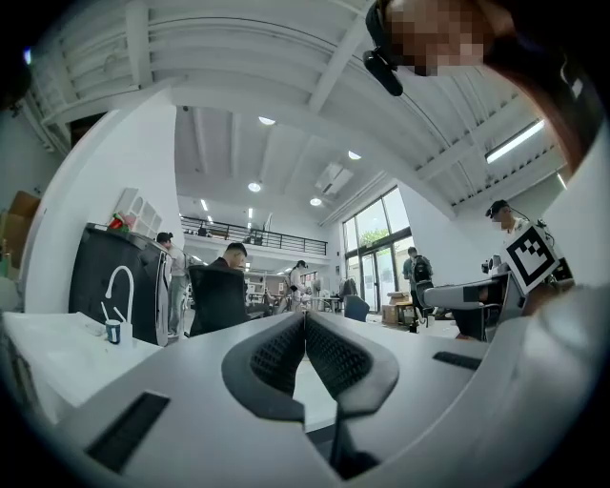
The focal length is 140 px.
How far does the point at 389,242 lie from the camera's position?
501.4 centimetres

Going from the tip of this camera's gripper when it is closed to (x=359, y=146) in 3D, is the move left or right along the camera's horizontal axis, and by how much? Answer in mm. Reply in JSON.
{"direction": "right", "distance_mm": 669}

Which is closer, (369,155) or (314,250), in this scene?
(369,155)

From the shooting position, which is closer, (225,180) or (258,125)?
(258,125)

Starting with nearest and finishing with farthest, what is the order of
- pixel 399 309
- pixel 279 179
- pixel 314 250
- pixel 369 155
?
pixel 369 155
pixel 399 309
pixel 279 179
pixel 314 250

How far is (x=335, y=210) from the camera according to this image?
711.6 cm

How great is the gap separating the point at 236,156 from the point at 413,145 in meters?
5.65

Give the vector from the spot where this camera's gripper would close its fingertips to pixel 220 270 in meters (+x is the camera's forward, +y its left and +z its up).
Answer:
(0.858, 0.622, -0.152)

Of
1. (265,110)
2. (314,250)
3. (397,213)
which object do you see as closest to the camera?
(265,110)

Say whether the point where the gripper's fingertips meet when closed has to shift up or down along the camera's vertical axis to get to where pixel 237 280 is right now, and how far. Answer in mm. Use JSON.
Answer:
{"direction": "down", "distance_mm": 229}

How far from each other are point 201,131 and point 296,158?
3609mm

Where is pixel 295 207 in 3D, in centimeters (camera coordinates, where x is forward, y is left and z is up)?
(742.0, 42.8, 184.2)

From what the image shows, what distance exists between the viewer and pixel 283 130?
12.835 feet

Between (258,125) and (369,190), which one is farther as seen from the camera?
(369,190)

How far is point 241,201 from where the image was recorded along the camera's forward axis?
20.529 feet

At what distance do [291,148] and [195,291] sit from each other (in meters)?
5.24

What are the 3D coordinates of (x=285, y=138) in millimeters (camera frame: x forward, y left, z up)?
(4226, 626, 3494)

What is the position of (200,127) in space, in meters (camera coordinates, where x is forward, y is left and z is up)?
(3.427, 3.457, 3.859)

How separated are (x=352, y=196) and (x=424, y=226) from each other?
333.8 cm

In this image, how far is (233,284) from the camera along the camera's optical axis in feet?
3.23

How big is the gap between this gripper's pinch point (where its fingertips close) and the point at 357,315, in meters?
2.29

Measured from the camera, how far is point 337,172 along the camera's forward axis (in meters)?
5.47

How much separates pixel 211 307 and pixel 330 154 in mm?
5600

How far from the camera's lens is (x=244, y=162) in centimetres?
511.7

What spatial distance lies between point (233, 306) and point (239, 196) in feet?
20.61

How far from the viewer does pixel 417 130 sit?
1362mm

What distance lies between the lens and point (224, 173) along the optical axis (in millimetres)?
5563
